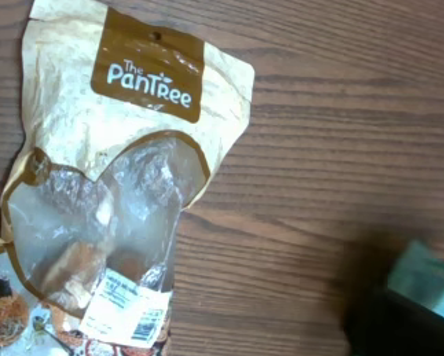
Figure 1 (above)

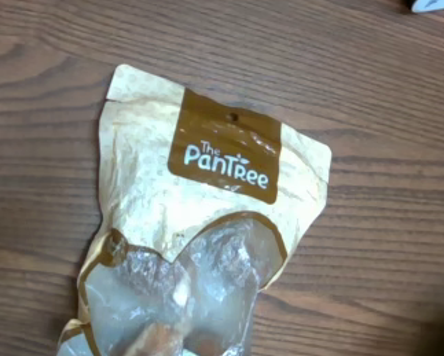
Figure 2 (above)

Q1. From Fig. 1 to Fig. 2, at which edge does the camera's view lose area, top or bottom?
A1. bottom

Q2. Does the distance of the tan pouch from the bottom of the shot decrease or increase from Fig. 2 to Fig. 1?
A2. increase

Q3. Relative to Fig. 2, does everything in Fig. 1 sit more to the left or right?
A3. left

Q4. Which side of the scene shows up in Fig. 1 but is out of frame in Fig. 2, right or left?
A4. right

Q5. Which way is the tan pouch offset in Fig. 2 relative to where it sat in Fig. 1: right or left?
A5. right

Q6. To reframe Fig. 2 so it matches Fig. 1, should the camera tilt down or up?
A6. down

